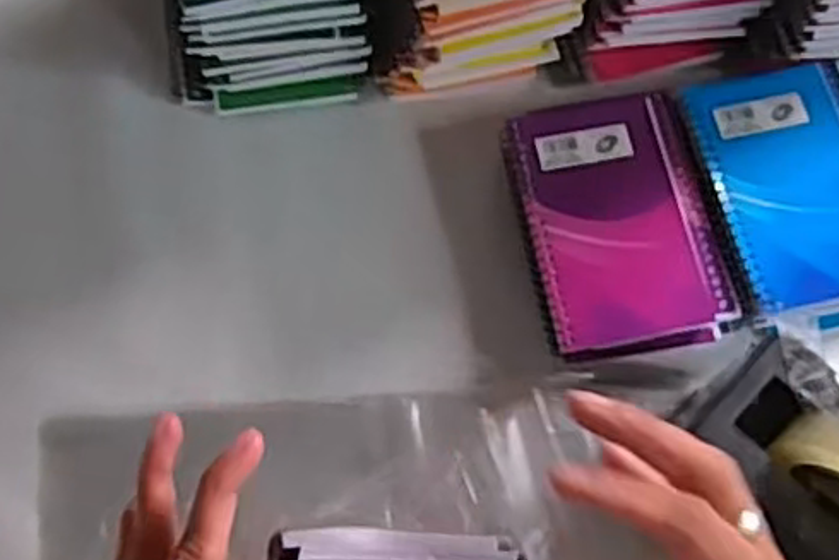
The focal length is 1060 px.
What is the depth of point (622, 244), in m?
0.546
